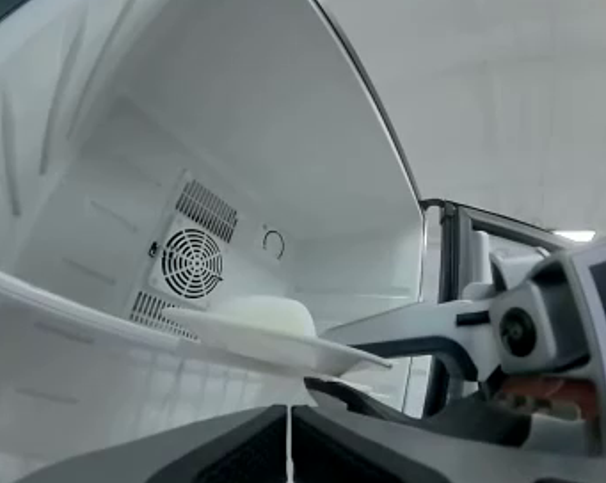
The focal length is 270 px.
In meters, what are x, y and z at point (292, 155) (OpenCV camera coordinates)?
(-0.011, -0.099, 0.306)

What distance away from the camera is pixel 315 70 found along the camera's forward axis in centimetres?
21.5

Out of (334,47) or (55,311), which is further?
(334,47)

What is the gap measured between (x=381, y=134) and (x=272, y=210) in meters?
0.196

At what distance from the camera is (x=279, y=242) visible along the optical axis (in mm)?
427

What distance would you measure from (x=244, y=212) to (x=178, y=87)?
0.181m

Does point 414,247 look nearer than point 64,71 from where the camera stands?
No

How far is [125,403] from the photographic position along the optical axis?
0.209 m

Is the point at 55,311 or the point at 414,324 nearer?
the point at 55,311

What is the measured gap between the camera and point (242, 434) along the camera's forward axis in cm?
7.3

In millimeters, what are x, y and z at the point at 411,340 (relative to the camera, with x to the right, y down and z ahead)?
(58, 51, 132)

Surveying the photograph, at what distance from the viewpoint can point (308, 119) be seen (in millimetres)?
261

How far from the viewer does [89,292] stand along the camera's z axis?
0.661ft

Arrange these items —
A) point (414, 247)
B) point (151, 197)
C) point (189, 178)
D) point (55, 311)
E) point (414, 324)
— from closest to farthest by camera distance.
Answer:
point (55, 311)
point (414, 324)
point (151, 197)
point (189, 178)
point (414, 247)

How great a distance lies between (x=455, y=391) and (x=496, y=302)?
21.5 cm

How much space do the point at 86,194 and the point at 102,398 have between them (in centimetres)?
20.0

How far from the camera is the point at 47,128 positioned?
0.105m

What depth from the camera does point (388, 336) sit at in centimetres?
13.7

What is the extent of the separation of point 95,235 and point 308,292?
28.9 cm

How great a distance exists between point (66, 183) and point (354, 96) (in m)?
0.273

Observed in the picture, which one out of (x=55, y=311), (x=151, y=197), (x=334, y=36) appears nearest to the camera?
(x=55, y=311)

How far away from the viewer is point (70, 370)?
0.175 metres

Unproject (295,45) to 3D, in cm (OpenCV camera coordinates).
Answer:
(-0.3, -16.0, 19.7)
